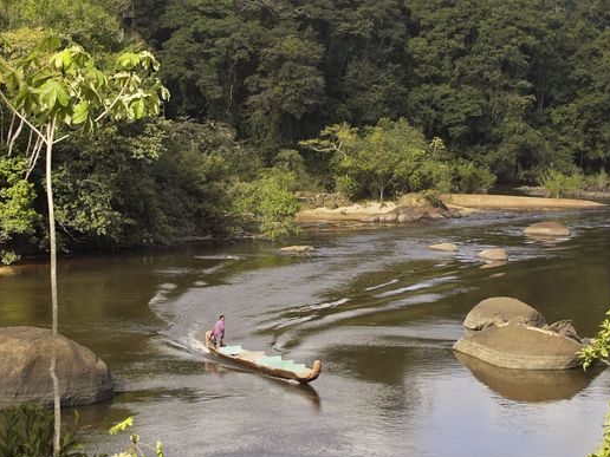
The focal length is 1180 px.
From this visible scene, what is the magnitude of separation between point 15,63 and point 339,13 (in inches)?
2437

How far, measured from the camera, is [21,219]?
36294 mm

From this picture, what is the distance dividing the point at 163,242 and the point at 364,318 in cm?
1504

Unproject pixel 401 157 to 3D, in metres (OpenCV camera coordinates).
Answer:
(4.89, -3.61, 59.86)

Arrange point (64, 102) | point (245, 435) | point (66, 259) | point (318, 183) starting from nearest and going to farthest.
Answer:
1. point (64, 102)
2. point (245, 435)
3. point (66, 259)
4. point (318, 183)

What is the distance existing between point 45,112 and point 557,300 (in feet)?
89.6

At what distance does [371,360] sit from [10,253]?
14.7 meters

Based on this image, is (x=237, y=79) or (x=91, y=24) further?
(x=237, y=79)

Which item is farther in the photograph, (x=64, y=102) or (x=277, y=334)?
(x=277, y=334)

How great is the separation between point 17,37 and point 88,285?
339 inches

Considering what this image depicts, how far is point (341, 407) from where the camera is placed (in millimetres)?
21868

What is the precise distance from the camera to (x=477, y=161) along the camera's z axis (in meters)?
70.5

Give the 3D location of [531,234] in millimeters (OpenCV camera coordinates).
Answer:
(9333, 231, 48772)

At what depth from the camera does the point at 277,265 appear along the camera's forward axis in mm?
39074

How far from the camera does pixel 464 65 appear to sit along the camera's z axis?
2786 inches

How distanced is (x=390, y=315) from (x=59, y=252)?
1408 centimetres

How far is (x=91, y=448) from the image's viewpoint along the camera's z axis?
18416 mm

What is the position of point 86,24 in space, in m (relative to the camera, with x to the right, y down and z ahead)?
(-7.96, -7.46, 42.77)

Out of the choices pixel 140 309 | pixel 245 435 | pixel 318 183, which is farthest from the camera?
pixel 318 183

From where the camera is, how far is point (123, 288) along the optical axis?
34.1 meters

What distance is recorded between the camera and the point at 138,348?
26.1 metres

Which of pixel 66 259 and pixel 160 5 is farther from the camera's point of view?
pixel 160 5

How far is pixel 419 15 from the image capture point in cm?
7207
